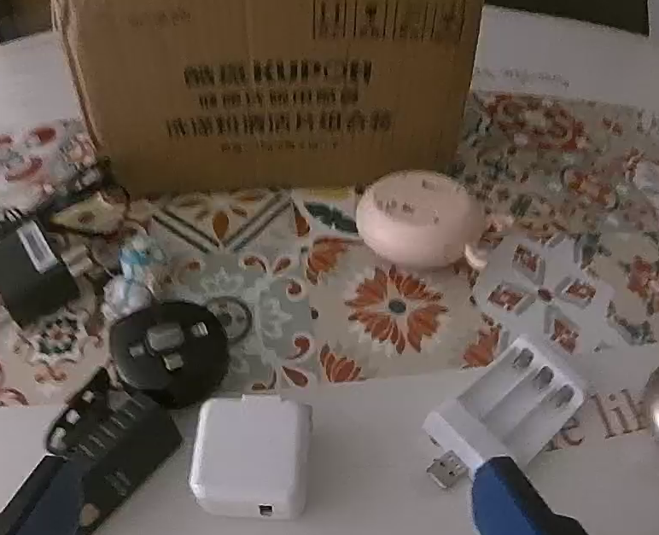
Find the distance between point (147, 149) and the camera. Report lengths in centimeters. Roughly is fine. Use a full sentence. The distance between the lens and point (147, 149) is 30 centimeters.
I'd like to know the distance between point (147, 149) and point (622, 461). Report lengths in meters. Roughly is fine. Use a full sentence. The actual distance between point (147, 149) and point (622, 461) is close to 0.32 meters.
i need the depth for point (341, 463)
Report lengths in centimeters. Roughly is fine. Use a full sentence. From where the picture was taken, point (341, 463) is about 22 centimeters away.
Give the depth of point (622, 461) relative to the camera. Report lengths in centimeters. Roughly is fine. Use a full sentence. The depth of point (622, 461) is 22 centimeters.
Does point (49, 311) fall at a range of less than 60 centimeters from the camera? Yes.
